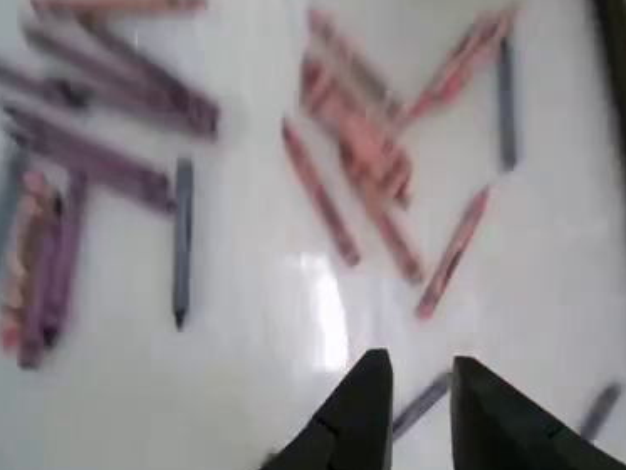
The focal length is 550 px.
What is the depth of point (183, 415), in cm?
28.8
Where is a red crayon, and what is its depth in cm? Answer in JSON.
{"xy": [475, 210], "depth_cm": 34.4}
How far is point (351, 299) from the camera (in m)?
0.318
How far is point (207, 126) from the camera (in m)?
0.311
